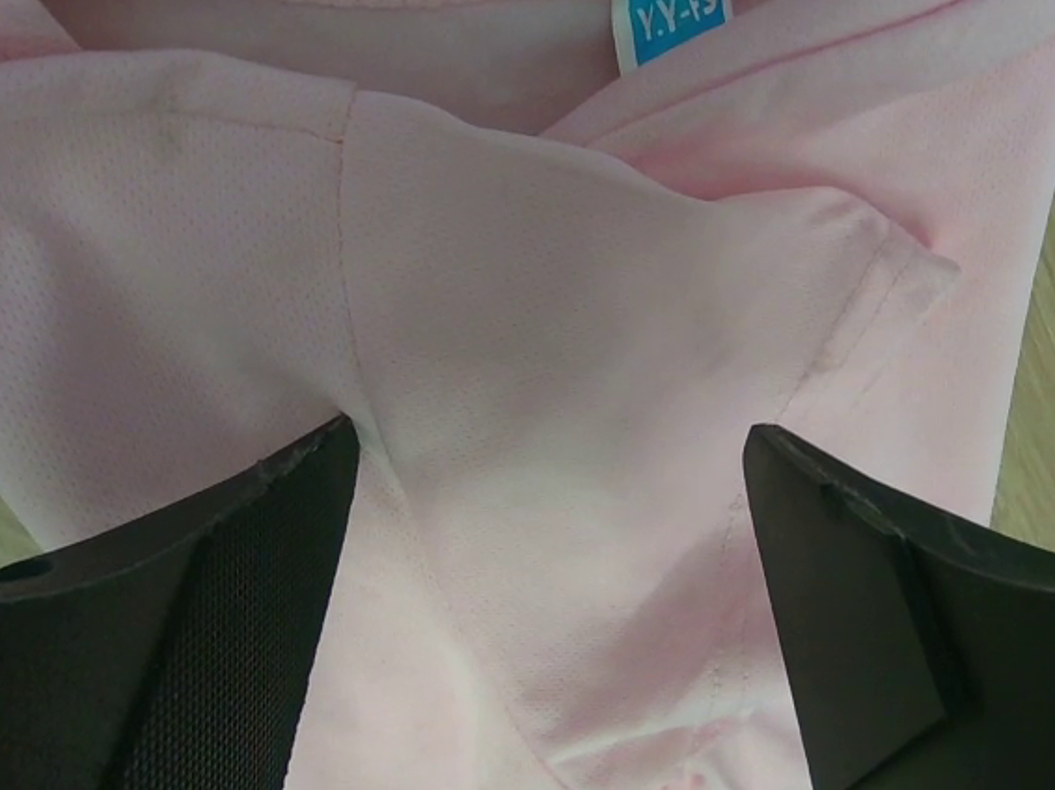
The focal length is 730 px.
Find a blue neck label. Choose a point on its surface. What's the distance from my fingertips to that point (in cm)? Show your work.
Where the fingertips would meet: pixel (555, 436), depth: about 14.9 cm
Blue neck label: pixel (645, 25), depth: about 13.0 cm
Forward = object depth - fingertip depth = 13.0 - 14.9 = -1.9 cm
Right of the fingertips: about 1.7 cm
Down from the fingertips: about -7.6 cm
Distance = sqrt(forward^2 + right^2 + down^2) = sqrt((-1.9)^2 + 1.7^2 + (-7.6)^2) = 8.0 cm
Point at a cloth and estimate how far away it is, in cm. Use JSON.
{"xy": [534, 360], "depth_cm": 14.8}
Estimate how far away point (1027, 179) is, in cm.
16.3
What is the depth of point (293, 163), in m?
0.123
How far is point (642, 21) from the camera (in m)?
0.130
